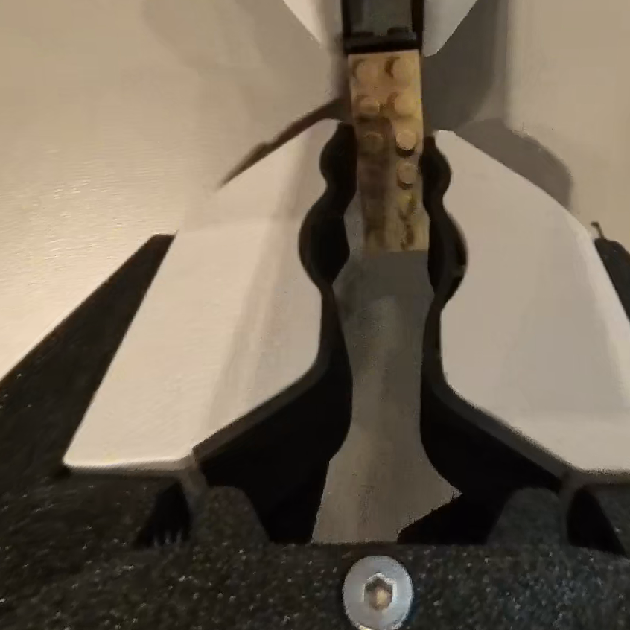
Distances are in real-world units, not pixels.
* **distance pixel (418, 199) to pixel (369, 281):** 4 cm
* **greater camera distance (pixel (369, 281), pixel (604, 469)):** pixel (369, 281)
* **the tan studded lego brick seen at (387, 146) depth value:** 13 cm
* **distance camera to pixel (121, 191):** 16 cm
